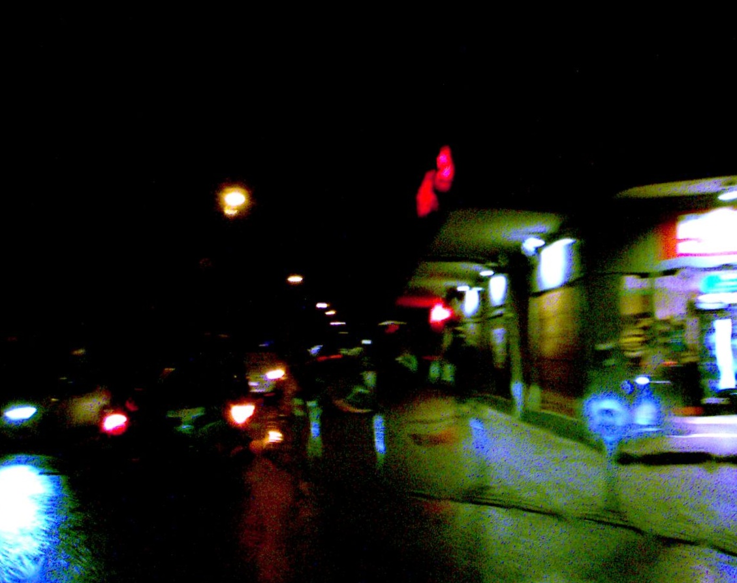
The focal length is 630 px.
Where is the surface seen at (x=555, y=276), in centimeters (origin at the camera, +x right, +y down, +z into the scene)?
(317, -26, 1025)

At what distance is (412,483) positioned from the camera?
7.67 m

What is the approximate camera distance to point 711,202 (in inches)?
327

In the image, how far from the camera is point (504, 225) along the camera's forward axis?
10101 mm

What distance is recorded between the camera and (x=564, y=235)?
988 centimetres

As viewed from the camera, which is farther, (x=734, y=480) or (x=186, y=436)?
(x=186, y=436)

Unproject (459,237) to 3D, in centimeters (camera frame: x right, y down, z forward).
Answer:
(172, -95, 1142)

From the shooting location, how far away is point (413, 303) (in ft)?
85.0

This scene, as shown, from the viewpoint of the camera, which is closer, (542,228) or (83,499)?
(83,499)

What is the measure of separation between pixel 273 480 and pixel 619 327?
5.21m

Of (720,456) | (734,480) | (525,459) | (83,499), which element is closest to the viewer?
(734,480)

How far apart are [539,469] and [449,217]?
415cm

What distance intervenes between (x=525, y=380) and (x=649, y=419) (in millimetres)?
3966

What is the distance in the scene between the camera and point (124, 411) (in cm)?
812

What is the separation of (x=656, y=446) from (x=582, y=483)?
2.03 metres

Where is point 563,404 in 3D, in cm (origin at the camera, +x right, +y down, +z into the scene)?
(324, 181, 993)

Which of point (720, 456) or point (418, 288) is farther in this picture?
point (418, 288)

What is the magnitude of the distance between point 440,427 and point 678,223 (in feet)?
19.4

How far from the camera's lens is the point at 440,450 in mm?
9526

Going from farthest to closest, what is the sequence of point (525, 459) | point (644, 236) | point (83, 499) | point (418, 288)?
point (418, 288) > point (644, 236) > point (525, 459) > point (83, 499)

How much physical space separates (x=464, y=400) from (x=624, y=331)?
5829 millimetres

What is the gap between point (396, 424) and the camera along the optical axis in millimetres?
13319

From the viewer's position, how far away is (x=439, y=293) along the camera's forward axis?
2140 centimetres
